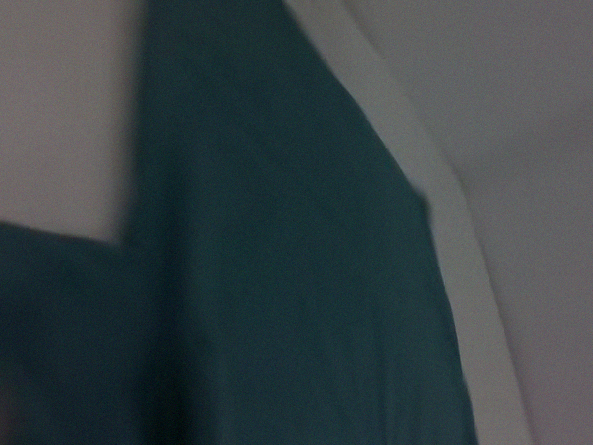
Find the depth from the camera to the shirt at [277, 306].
The shirt at [277, 306] has a depth from the camera of 36.3 centimeters.
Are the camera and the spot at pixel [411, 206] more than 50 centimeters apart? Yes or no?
Yes
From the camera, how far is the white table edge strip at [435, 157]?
The white table edge strip at [435, 157] lies at roughly 110.0 centimeters from the camera.
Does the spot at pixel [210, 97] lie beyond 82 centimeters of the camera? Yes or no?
No
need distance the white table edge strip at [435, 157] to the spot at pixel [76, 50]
The Euclidean distance from the white table edge strip at [435, 157] to the spot at pixel [76, 50] measures 88.6 centimeters.
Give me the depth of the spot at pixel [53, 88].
The spot at pixel [53, 88] has a depth from the camera of 28.0 centimeters.
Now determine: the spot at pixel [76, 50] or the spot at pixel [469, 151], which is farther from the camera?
Of the two, the spot at pixel [76, 50] and the spot at pixel [469, 151], the farther is the spot at pixel [469, 151].
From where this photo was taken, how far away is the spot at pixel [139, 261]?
From the lens, the spot at pixel [139, 261] is about 27.5 centimeters away.
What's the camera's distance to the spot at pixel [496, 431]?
Along the camera's viewing axis, the spot at pixel [496, 431] is 68.3 centimeters out.
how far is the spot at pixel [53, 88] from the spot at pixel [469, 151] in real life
The actual distance between the spot at pixel [469, 151] and the spot at pixel [53, 88] is close to 102.4 centimeters.
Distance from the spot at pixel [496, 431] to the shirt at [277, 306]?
The 3D distance between the shirt at [277, 306] and the spot at pixel [496, 431] comes to 45.3 centimeters.
